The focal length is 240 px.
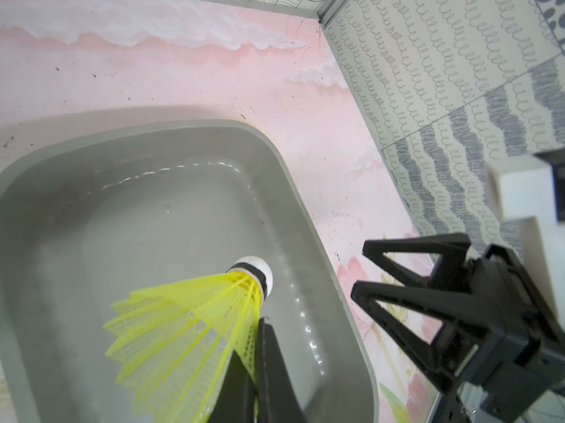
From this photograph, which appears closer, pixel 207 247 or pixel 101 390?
pixel 101 390

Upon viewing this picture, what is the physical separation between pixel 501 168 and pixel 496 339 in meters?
0.089

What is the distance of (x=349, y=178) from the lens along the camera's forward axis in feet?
1.483

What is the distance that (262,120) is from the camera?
36.1 centimetres

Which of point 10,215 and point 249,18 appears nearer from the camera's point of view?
point 10,215

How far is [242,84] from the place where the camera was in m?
0.355

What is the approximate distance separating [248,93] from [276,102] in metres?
0.052

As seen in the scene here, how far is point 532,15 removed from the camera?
40.0 cm

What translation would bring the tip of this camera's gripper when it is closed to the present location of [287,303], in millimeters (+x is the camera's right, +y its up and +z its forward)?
(16, -59, 206)

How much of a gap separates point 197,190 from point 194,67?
170 millimetres

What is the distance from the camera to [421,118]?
53.8 centimetres

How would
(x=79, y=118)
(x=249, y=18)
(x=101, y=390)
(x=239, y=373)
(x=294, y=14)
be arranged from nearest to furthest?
(x=239, y=373), (x=101, y=390), (x=79, y=118), (x=249, y=18), (x=294, y=14)

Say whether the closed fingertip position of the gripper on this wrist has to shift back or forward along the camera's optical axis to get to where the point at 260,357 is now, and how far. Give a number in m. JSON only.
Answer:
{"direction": "back", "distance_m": 0.019}

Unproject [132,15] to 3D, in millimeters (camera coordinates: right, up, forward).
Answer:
(-189, 233, 274)

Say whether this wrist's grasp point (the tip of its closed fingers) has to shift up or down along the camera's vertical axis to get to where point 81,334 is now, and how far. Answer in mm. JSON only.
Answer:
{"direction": "down", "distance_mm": 46}

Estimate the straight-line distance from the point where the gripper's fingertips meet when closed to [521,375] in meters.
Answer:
0.155

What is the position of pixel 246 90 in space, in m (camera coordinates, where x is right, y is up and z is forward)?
(-0.057, 0.174, 0.356)

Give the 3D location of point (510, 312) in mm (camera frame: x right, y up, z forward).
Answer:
(129, -54, 154)

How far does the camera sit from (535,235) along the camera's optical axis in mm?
157

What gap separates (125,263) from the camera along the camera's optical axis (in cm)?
20.7

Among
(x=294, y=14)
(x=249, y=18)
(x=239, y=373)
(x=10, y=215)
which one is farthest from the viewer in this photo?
(x=294, y=14)

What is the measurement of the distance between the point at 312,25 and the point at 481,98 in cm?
34.9

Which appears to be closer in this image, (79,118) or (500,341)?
(500,341)

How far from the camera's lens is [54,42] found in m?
0.215

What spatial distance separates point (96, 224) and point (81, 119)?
0.104 m

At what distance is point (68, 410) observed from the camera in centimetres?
15.7

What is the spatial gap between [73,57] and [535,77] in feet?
2.120
